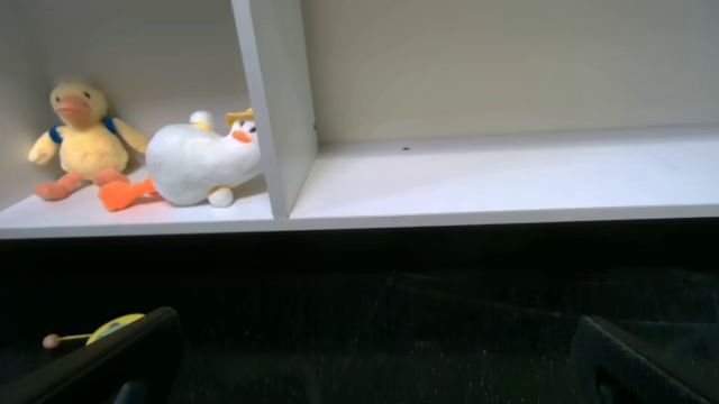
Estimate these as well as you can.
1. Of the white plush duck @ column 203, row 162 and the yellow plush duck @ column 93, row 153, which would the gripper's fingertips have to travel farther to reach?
the yellow plush duck
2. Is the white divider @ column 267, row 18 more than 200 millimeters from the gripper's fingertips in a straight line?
yes
